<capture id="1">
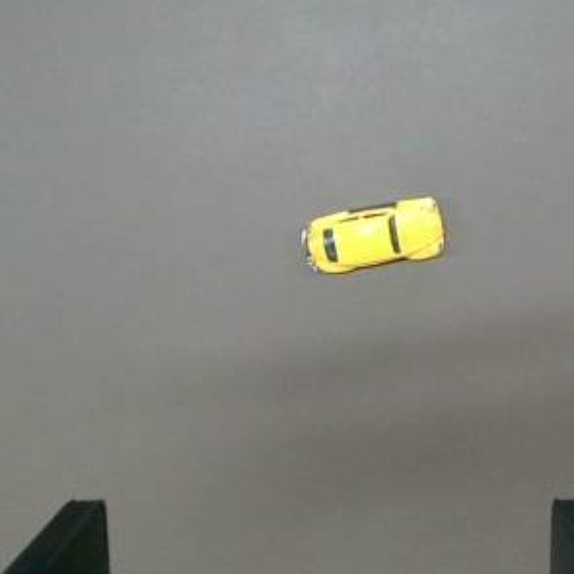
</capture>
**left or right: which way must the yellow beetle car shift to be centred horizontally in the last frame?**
left

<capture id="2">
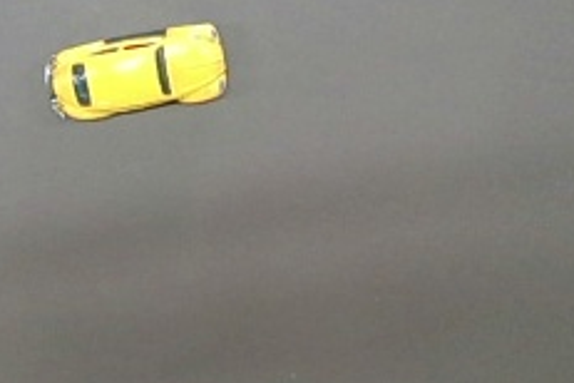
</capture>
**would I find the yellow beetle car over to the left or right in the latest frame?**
left

